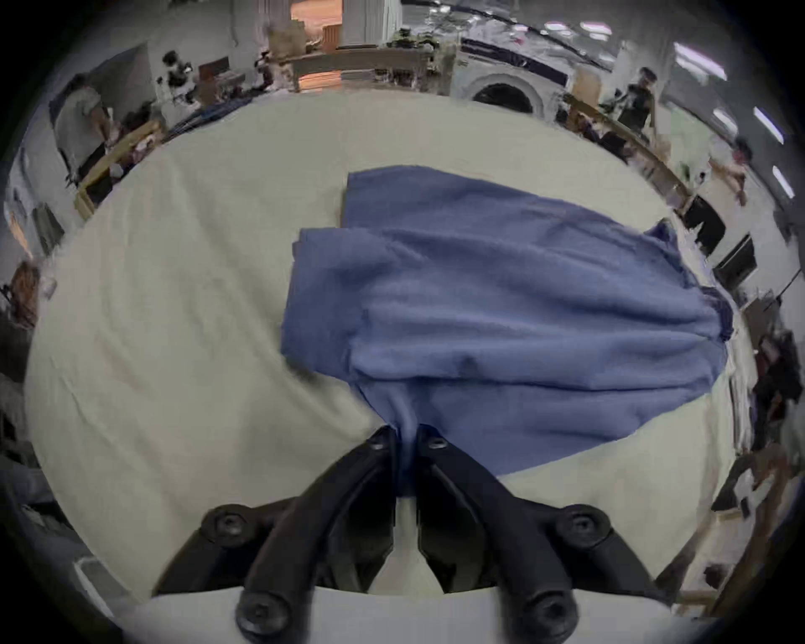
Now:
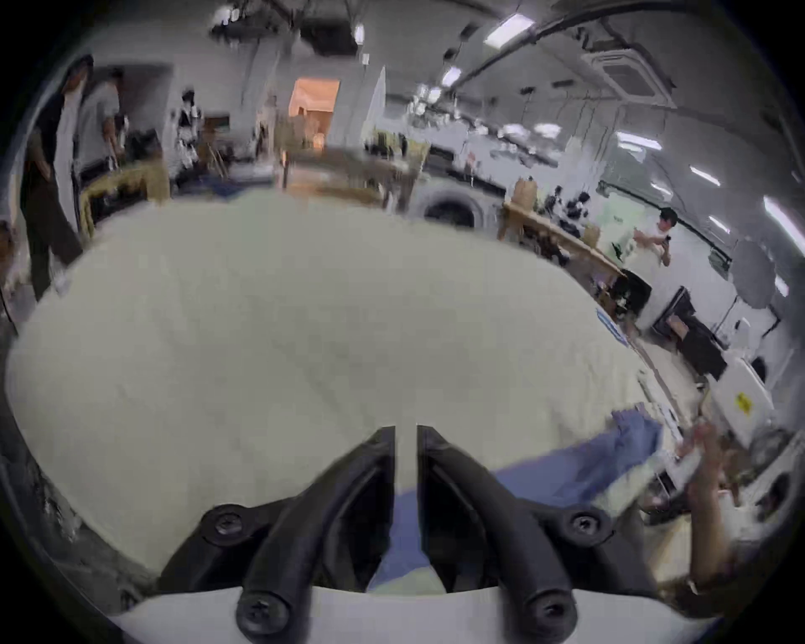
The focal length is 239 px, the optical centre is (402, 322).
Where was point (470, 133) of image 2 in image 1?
[508, 31]
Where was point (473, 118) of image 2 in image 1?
[509, 16]
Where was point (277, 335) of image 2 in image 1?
[220, 262]
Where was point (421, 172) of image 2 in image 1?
[458, 55]
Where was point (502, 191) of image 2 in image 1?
[563, 78]
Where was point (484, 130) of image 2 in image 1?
[523, 27]
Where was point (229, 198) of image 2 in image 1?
[218, 118]
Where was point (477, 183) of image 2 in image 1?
[532, 67]
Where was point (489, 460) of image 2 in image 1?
[610, 494]
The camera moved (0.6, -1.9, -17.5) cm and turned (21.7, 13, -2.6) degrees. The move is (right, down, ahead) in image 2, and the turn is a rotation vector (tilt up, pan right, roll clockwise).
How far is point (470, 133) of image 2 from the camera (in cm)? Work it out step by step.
In image 1: (508, 31)
Lens distortion: too large to triangulate
Depth by eye ≈ 564.8 cm
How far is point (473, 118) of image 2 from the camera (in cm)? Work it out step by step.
In image 1: (509, 16)
Lens distortion: too large to triangulate
Depth by eye ≈ 528.1 cm
